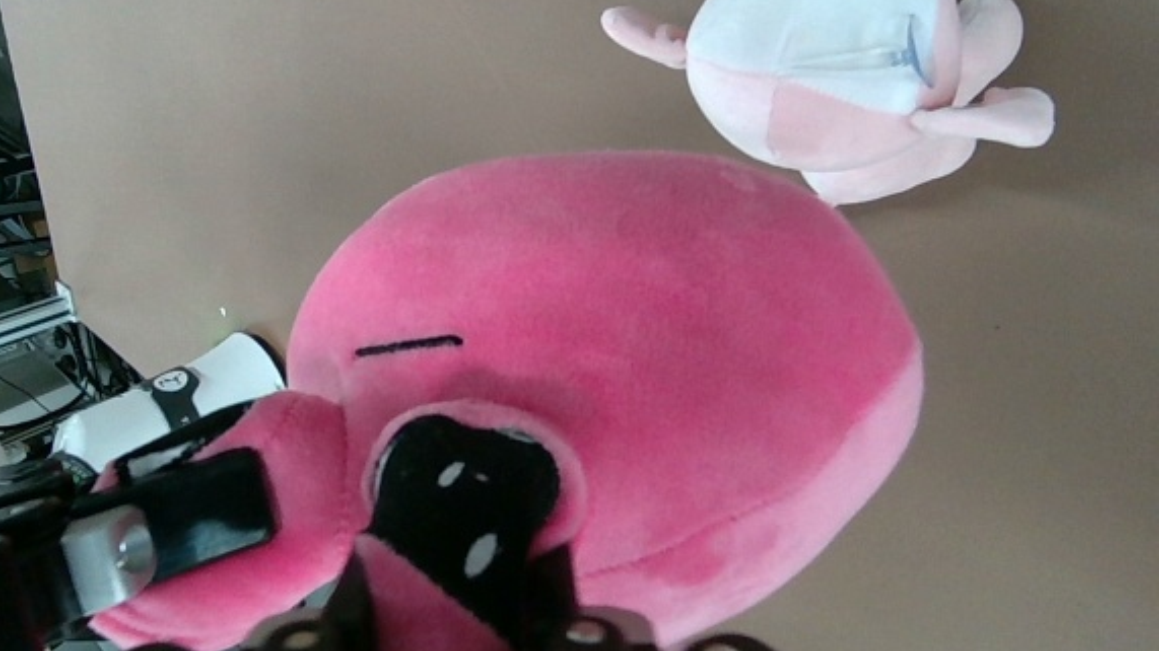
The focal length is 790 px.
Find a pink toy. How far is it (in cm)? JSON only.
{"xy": [642, 362], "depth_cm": 15.8}
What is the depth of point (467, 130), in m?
0.635
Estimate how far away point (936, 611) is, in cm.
50.3
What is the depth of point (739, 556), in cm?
15.6
